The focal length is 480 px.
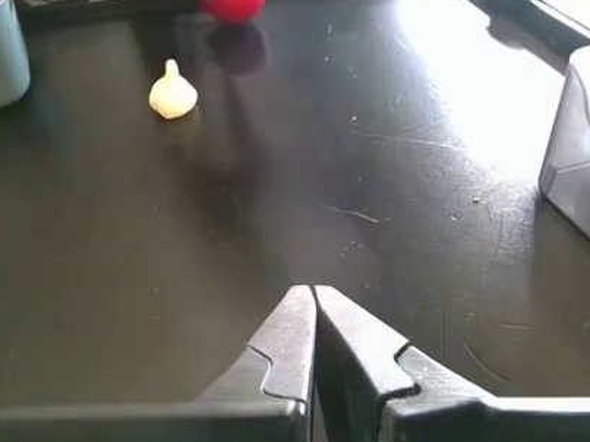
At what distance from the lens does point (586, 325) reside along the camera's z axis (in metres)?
0.239

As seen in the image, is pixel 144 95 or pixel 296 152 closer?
pixel 296 152

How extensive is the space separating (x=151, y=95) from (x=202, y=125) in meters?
0.047

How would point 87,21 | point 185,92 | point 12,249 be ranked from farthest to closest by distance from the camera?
point 87,21
point 185,92
point 12,249

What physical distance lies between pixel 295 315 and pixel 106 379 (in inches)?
6.72

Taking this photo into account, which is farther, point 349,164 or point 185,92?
point 185,92

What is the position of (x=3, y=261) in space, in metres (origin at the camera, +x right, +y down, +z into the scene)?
(-0.173, 0.024, 0.272)

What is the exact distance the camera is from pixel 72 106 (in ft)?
1.288

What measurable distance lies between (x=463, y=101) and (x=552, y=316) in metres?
0.203

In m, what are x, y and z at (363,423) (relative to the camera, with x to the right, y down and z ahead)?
(0.010, 0.029, 0.068)

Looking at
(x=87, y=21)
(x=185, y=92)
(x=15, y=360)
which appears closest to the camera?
(x=15, y=360)

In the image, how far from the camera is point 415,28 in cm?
48.7

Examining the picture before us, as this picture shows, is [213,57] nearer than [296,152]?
No

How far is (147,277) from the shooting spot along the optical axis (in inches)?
10.34

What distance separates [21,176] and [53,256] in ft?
0.303

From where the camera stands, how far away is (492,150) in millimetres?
341

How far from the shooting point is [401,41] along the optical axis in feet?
1.530

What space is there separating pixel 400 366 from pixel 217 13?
1.558 feet

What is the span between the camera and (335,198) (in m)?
0.306

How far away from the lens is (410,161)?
332mm

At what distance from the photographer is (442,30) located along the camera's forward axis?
0.483 m

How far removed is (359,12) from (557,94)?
226 millimetres

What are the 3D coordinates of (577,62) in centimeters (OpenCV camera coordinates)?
(15.0, -8.4, 25.8)
